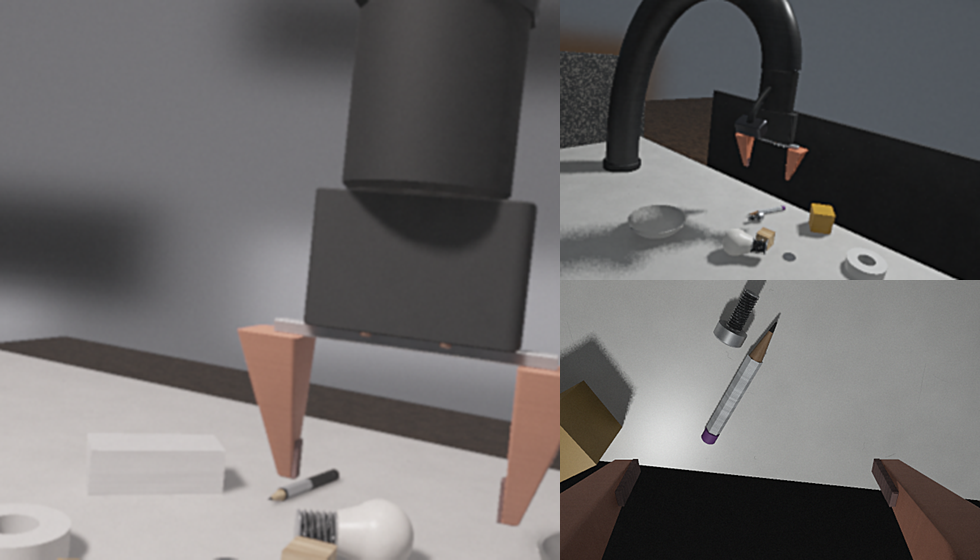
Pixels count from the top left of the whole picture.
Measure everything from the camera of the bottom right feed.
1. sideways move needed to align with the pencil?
left by 1.1 cm
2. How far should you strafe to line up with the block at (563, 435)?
left by 11.0 cm
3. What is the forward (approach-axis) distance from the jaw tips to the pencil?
8.6 cm
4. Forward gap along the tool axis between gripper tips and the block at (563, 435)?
5.4 cm
